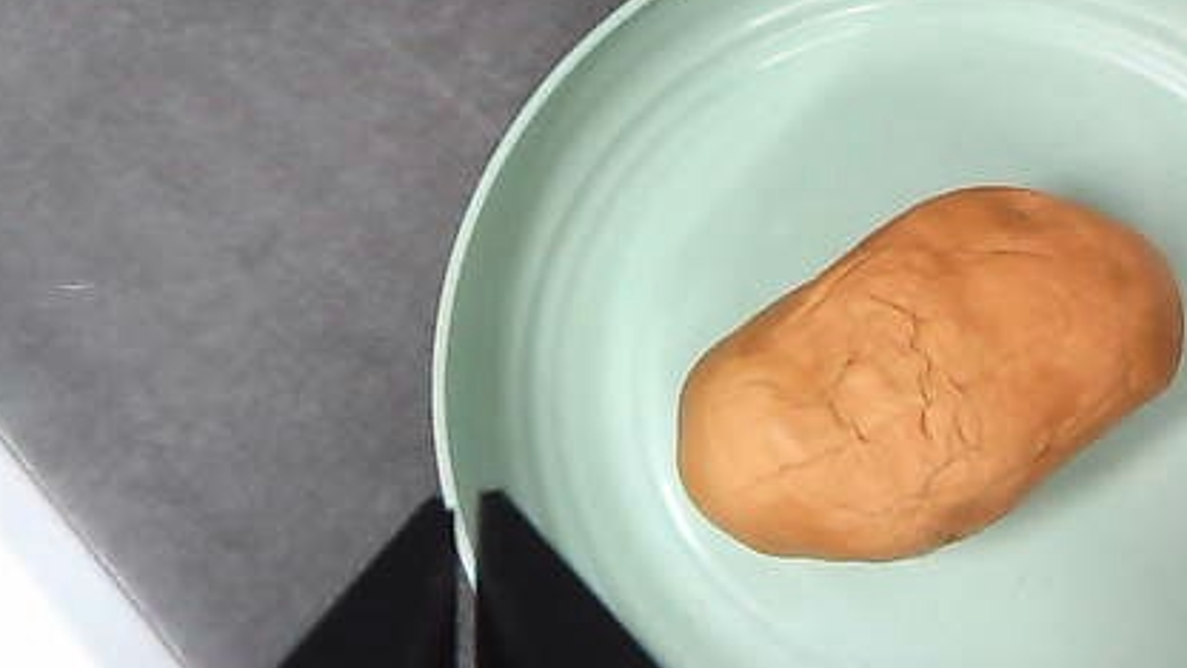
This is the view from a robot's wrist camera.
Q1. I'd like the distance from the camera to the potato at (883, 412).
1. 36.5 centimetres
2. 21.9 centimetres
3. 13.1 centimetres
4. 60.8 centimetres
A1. 2

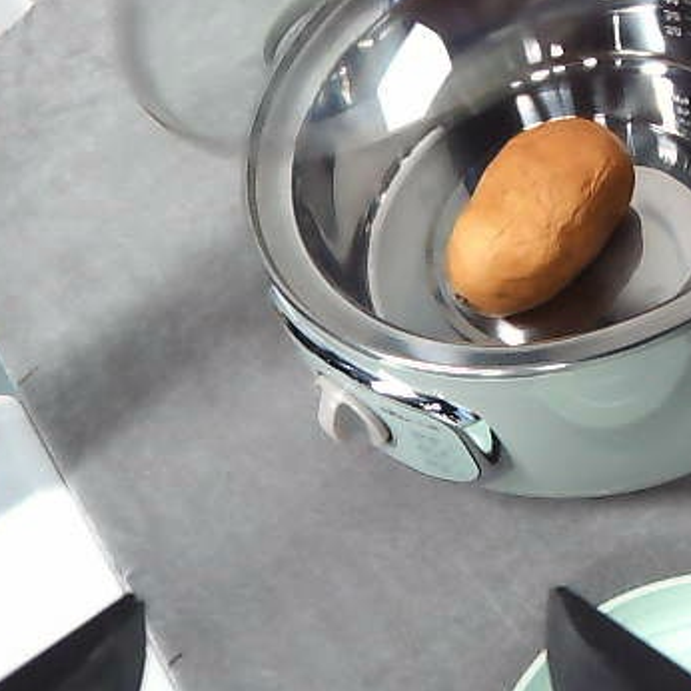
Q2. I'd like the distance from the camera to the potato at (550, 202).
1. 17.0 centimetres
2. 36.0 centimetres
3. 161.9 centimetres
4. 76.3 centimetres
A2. 2

